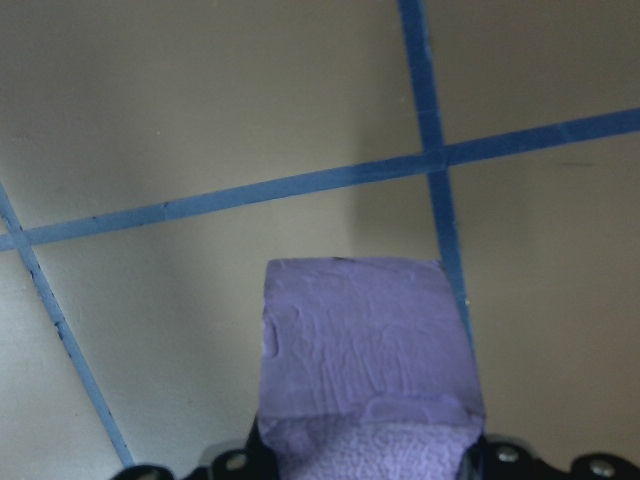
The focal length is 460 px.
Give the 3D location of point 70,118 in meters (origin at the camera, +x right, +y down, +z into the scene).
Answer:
(-0.127, -0.061, 0.232)

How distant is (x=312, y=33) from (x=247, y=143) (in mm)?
58

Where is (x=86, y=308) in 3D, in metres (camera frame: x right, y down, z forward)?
(-0.141, 0.041, 0.275)

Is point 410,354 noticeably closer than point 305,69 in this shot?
Yes

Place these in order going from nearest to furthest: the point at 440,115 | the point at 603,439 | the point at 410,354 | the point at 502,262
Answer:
the point at 410,354 → the point at 440,115 → the point at 502,262 → the point at 603,439

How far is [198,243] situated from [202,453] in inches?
6.00

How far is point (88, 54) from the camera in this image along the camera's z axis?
218 millimetres

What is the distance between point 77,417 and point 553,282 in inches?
12.14

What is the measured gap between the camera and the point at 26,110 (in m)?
0.234

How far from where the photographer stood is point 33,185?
0.250 meters

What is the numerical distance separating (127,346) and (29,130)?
0.133 m

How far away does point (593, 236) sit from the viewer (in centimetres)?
21.4

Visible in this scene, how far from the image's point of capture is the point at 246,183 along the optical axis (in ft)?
0.755

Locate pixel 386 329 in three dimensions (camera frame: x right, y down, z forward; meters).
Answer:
(0.018, 0.026, 0.133)

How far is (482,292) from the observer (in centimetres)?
23.3

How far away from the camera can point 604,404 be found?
0.246 meters

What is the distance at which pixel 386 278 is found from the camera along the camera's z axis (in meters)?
0.150

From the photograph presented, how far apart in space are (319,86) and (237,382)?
0.178m

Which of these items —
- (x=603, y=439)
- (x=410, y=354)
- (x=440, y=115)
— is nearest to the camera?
(x=410, y=354)

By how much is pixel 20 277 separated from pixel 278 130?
18.6 cm

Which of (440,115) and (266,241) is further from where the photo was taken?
(266,241)

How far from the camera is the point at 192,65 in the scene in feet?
0.698

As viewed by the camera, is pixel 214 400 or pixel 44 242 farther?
pixel 214 400
